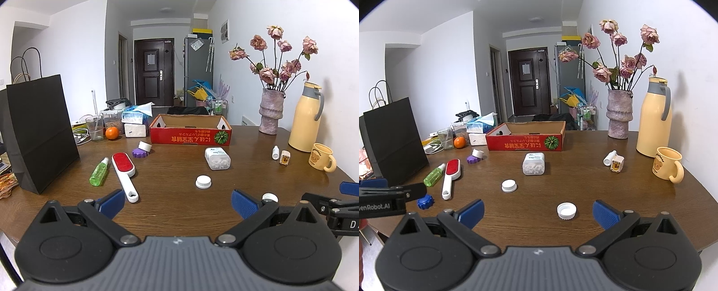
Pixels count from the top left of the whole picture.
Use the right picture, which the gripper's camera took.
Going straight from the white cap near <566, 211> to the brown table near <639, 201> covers 19.2 cm.
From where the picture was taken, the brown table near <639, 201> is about 35.3 cm away.
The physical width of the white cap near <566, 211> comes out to 4.1 cm.
